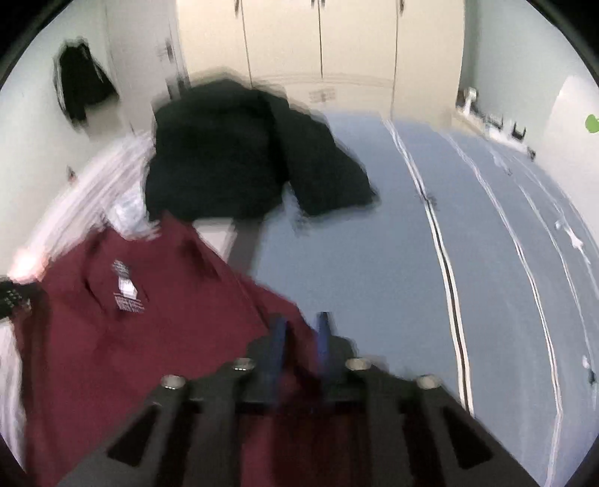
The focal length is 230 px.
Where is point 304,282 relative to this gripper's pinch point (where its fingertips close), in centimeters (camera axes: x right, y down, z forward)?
(0.1, -1.0, 11.4)

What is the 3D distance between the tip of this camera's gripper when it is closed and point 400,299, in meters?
0.138

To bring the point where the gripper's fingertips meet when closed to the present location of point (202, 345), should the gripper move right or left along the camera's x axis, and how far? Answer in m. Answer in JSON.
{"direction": "left", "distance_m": 0.090}

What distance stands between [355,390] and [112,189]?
2.188ft

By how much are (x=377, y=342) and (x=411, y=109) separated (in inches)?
51.95

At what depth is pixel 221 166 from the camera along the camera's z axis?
0.871 feet

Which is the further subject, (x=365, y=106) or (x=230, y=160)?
(x=365, y=106)

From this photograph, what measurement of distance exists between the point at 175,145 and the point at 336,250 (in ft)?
0.861

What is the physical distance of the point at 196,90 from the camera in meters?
0.236

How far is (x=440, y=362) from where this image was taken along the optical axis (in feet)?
0.577

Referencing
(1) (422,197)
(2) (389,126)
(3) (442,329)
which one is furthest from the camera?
(2) (389,126)

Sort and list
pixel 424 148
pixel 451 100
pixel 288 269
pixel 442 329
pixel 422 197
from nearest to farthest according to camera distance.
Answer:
pixel 442 329, pixel 288 269, pixel 422 197, pixel 424 148, pixel 451 100

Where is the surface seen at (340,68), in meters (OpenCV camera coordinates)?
(0.199, -0.981, 0.893)

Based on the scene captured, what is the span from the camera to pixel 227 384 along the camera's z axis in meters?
0.067

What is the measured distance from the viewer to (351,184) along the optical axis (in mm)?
303

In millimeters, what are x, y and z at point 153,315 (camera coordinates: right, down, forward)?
(-155, 60, 199)

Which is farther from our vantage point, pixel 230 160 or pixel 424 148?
pixel 424 148

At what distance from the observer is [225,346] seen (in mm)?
183

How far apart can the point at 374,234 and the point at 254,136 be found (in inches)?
7.78

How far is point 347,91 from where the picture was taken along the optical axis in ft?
3.268

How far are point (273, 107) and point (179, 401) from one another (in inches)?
13.30

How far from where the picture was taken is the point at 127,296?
0.207m

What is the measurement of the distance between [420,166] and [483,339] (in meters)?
0.340

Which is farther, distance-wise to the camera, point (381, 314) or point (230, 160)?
point (230, 160)

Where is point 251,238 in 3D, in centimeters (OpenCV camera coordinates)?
(-6.3, -2.3, 28.2)

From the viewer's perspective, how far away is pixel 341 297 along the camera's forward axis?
0.756ft

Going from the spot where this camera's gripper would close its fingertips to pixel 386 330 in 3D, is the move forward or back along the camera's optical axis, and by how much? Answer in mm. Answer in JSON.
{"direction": "forward", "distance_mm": 75}
